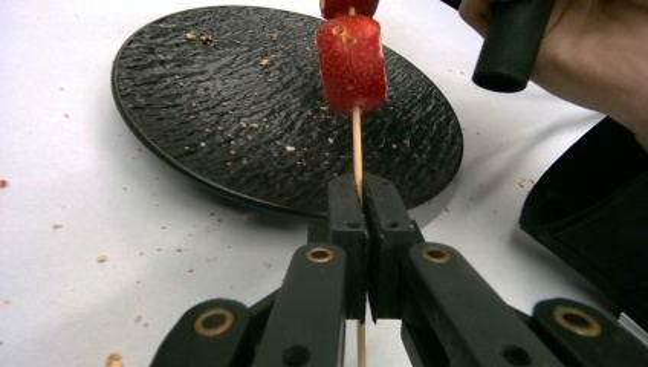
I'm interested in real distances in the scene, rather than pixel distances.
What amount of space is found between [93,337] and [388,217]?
0.10 metres

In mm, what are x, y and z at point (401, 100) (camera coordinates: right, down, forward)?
(55, -61, 240)

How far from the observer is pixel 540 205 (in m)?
0.18

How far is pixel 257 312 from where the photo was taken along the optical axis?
0.07m

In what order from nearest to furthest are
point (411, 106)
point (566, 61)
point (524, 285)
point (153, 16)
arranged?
point (566, 61) < point (524, 285) < point (411, 106) < point (153, 16)

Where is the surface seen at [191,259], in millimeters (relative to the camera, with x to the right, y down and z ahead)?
(-54, 31, 135)

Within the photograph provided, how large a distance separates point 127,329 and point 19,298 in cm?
3.7

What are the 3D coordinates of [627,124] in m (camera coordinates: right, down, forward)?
(0.126, -0.025, 0.137)

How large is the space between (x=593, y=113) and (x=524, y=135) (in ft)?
0.46

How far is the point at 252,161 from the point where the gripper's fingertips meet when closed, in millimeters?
68

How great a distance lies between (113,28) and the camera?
0.23 m

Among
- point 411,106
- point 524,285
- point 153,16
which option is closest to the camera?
point 524,285

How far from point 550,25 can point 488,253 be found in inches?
4.47

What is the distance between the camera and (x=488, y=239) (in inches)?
7.34

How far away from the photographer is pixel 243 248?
0.14 meters

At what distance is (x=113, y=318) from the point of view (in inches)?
4.45

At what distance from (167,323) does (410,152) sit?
151mm

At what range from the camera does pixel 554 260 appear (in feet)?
0.62

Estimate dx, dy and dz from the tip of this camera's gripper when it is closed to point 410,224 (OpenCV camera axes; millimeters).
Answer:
(11, 2, -35)

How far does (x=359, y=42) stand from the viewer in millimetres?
99

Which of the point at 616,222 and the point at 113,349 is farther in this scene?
the point at 616,222

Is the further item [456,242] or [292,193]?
[456,242]

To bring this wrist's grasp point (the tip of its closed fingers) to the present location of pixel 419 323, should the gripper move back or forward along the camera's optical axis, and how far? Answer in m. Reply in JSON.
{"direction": "back", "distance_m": 0.043}

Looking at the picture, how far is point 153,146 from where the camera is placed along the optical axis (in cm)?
13.9

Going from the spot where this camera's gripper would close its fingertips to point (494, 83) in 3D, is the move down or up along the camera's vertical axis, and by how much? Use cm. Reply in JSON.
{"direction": "up", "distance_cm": 5.5}

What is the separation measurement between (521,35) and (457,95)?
16.8 cm

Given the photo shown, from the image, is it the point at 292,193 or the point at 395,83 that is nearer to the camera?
the point at 292,193
